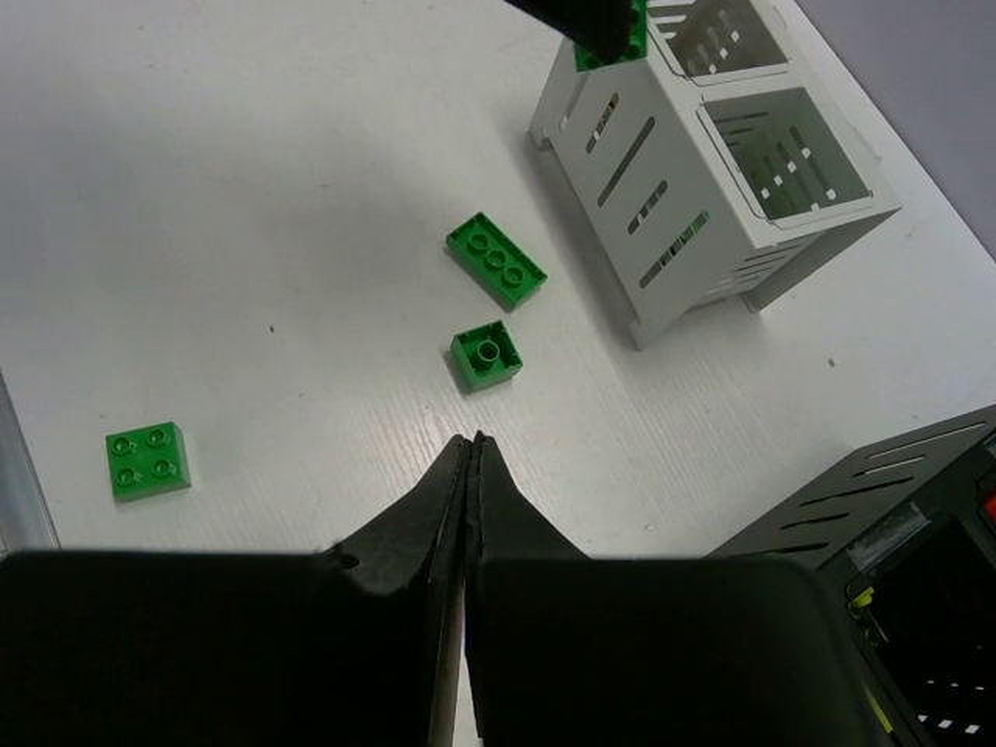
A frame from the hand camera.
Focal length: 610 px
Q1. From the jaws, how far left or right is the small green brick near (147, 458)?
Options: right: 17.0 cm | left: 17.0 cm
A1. left: 17.0 cm

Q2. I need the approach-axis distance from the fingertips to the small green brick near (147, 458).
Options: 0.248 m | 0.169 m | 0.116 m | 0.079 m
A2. 0.079 m

